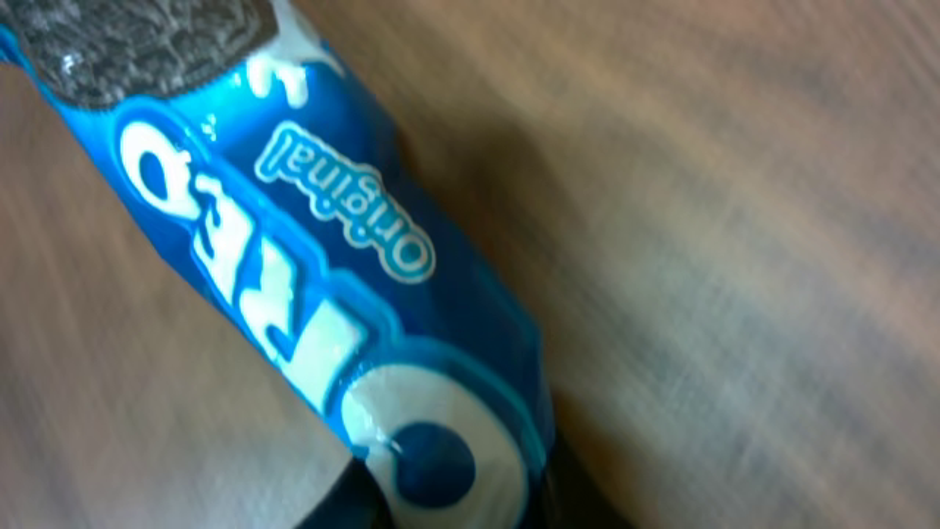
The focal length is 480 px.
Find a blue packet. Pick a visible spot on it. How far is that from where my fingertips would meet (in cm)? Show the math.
Where the fingertips would meet: pixel (464, 437), depth ~ 9.5 cm
Blue packet: pixel (232, 130), depth ~ 7.0 cm
Ahead = object depth - fingertip depth = 7.0 - 9.5 = -2.5 cm
Right of the fingertips ~ -3.4 cm
Down from the fingertips ~ -5.4 cm
Distance = sqrt(ahead**2 + right**2 + down**2) = sqrt((-2.5)**2 + (-3.4)**2 + (-5.4)**2) = 6.9 cm
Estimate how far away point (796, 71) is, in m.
0.10
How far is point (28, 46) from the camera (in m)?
0.08
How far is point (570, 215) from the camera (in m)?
0.10
